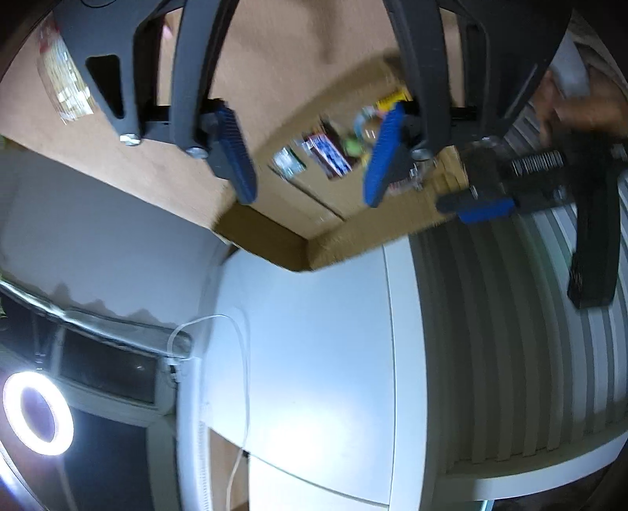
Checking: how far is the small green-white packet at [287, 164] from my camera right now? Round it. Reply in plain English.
The image puts the small green-white packet at [287, 164] at a depth of 10 inches.
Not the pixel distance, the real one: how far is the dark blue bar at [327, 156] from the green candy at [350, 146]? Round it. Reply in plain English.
Going straight from the dark blue bar at [327, 156] to the green candy at [350, 146] covers 1 inch.
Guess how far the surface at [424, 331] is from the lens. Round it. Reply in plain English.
The surface at [424, 331] sits 8 inches from the camera.
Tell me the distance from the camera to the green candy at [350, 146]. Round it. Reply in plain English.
The distance between the camera and the green candy at [350, 146] comes out to 8 inches.
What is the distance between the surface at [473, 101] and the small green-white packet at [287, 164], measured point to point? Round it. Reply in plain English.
The surface at [473, 101] and the small green-white packet at [287, 164] are 8 inches apart.
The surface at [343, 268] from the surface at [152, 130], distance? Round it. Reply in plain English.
Between the surface at [343, 268] and the surface at [152, 130], the distance is 12 inches.
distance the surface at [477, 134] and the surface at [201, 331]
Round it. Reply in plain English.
Taking depth into account, the surface at [477, 134] and the surface at [201, 331] are 30 inches apart.
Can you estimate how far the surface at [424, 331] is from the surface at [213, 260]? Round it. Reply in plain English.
In the real scene, the surface at [213, 260] and the surface at [424, 331] are separated by 28 inches, point to point.
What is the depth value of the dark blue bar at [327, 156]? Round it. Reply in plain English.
The dark blue bar at [327, 156] appears at a camera distance of 9 inches.
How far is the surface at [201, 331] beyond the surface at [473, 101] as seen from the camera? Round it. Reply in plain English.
The offset in depth of the surface at [201, 331] relative to the surface at [473, 101] is 24 inches.
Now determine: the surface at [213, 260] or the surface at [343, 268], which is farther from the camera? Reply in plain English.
Of the pair the surface at [213, 260] and the surface at [343, 268], the one farther out is the surface at [213, 260].
